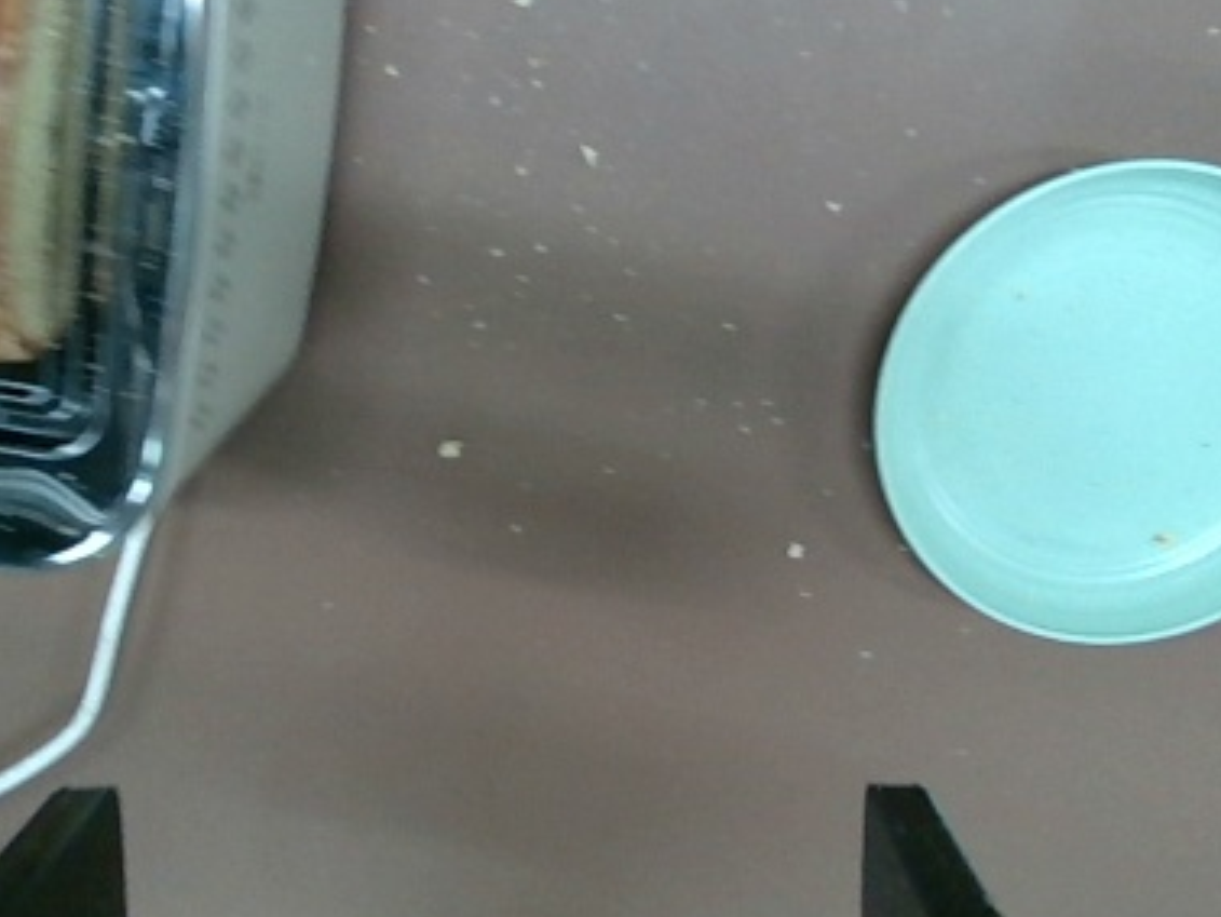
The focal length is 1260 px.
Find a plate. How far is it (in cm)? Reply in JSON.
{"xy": [1131, 390], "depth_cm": 50.5}
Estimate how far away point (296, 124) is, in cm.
41.7
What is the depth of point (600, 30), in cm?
47.9
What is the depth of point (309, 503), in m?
0.529
